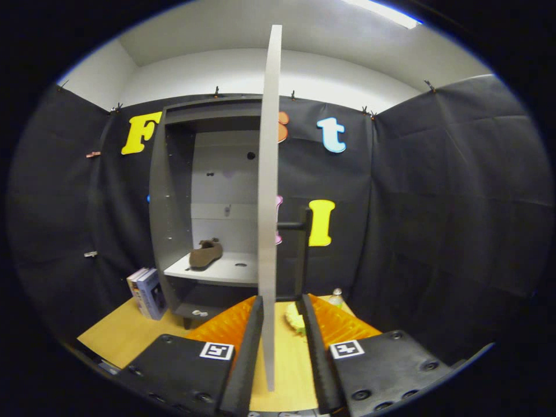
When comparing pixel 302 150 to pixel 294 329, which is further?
pixel 302 150

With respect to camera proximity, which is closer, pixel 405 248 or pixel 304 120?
pixel 405 248

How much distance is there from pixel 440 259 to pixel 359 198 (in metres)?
0.691

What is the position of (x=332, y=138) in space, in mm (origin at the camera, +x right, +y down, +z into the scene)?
(343, -521, 1109)

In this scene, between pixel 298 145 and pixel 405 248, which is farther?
pixel 298 145

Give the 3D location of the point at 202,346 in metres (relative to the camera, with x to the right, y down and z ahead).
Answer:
(-0.036, 0.074, 0.061)

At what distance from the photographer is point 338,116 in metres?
1.137

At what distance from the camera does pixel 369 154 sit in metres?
1.181

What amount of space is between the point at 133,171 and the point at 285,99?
1.120 metres

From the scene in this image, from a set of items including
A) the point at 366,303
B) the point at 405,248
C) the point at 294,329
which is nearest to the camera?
the point at 294,329

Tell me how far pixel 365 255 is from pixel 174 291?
1.136 metres

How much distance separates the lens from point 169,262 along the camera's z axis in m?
0.570

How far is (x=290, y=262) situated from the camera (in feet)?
3.590

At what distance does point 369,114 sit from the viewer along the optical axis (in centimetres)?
117.3

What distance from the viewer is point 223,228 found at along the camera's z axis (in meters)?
0.795

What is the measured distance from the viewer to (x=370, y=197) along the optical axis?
1189mm

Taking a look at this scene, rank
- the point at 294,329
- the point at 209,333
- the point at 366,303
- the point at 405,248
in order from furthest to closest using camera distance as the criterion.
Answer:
the point at 366,303 > the point at 405,248 > the point at 294,329 > the point at 209,333

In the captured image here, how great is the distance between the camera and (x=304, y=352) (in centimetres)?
47.0

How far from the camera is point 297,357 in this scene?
0.444 metres

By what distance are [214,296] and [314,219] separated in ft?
2.407

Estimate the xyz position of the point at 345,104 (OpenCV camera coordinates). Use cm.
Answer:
(49.6, -90.3, 116.1)

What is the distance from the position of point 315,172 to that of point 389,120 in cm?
68.9

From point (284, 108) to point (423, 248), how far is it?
1.243m
